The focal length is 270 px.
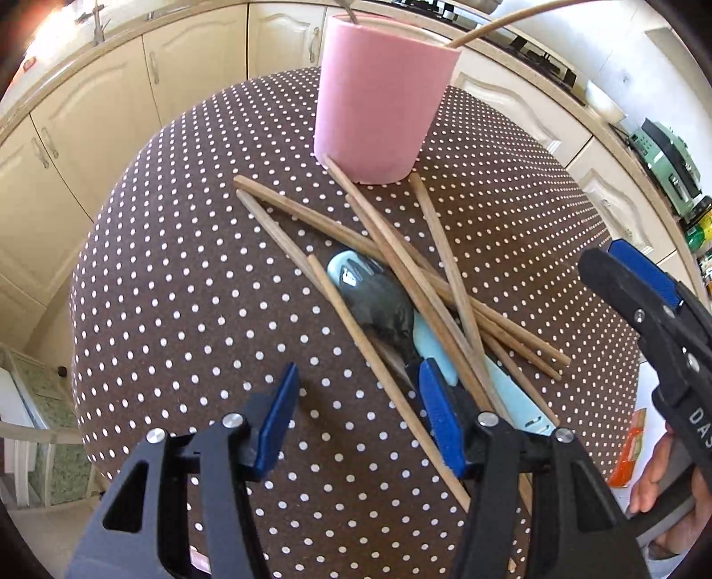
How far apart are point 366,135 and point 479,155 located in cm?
15.4

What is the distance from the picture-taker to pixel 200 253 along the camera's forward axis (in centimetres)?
13.9

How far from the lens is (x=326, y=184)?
17.6 cm

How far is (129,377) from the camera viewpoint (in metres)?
0.103

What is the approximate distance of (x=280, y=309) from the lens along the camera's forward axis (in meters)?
0.136

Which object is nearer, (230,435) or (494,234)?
(230,435)

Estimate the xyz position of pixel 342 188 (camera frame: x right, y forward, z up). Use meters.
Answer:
(-0.011, 0.177, 0.075)

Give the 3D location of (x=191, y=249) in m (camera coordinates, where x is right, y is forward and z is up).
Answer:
(-0.099, 0.139, 0.029)

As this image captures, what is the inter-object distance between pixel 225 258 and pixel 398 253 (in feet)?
0.317

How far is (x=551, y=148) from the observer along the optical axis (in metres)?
0.476

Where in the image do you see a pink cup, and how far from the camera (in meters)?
(378, 98), 0.122 meters

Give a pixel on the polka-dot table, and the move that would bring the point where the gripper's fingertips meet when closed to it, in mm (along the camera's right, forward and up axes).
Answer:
(178, 275), offset (-102, 1, 47)

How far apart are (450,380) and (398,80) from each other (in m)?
0.158

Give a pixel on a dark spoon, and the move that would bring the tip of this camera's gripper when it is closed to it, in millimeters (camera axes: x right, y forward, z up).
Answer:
(378, 303), offset (10, 4, 32)

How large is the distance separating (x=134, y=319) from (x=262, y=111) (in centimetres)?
21.0

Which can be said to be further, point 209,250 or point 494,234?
point 494,234

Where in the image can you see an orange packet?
(627, 454)

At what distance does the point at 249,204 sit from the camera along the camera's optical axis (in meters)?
0.156

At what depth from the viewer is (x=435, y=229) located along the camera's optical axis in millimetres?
168

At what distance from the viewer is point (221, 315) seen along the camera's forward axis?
128 mm

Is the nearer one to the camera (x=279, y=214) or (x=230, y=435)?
(x=230, y=435)
